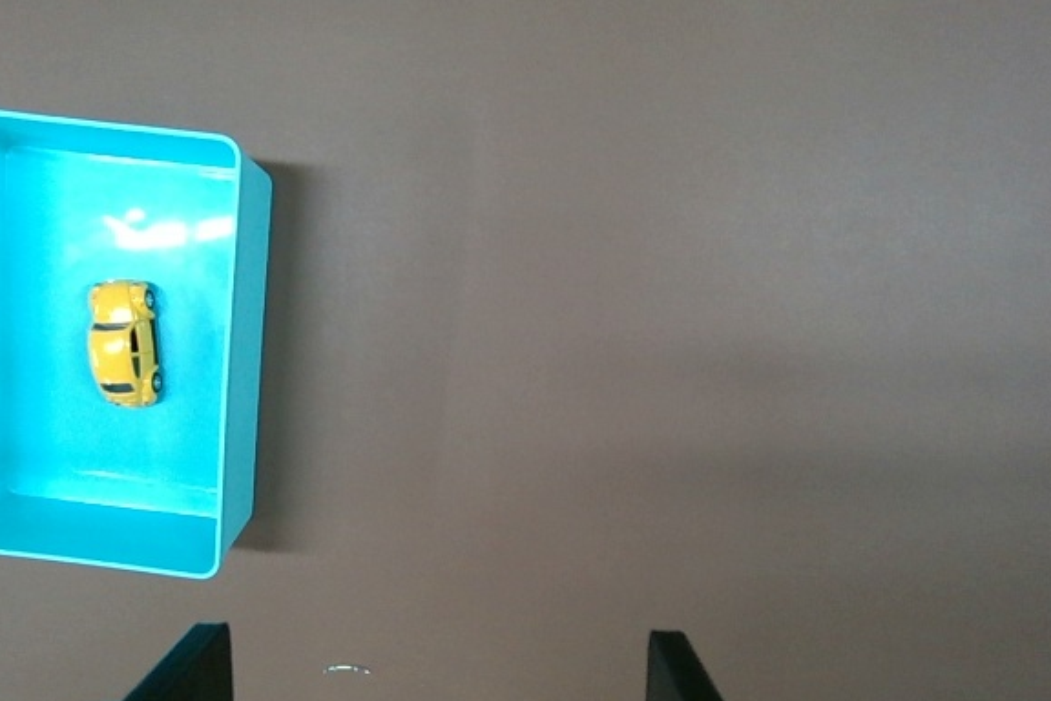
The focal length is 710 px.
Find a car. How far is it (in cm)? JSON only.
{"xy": [124, 340], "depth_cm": 56.8}
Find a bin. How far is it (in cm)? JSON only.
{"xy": [245, 376], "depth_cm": 55.7}
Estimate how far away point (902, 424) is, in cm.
60.5
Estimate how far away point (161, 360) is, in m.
0.605
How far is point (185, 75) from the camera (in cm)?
56.2
